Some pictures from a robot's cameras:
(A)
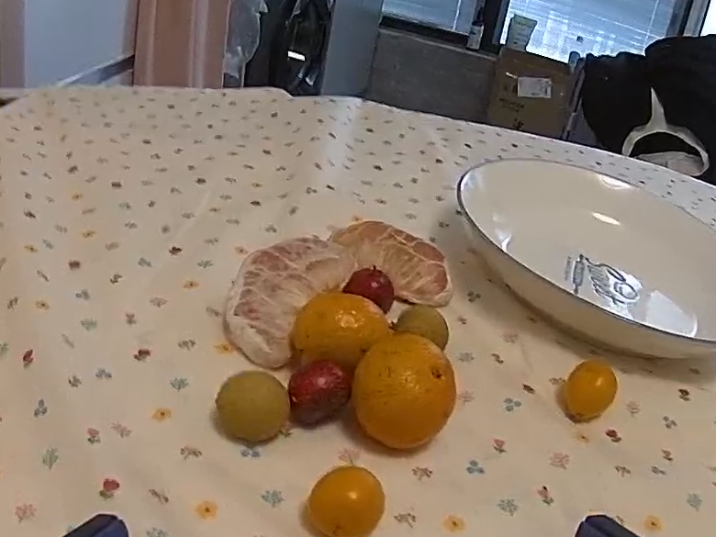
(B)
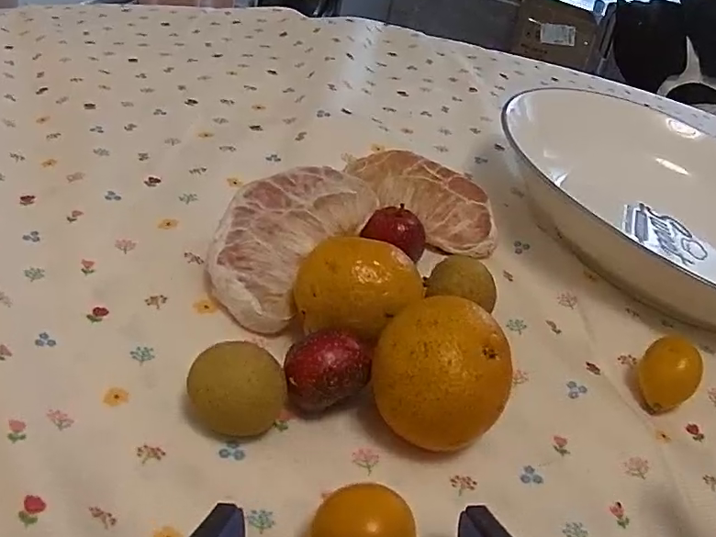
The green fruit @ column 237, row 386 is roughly 2.8 cm across.
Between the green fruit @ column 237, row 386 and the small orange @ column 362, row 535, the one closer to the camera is the small orange.
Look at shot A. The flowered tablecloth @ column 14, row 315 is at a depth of 28.1 cm.
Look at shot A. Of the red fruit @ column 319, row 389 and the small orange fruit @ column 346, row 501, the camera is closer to the small orange fruit.
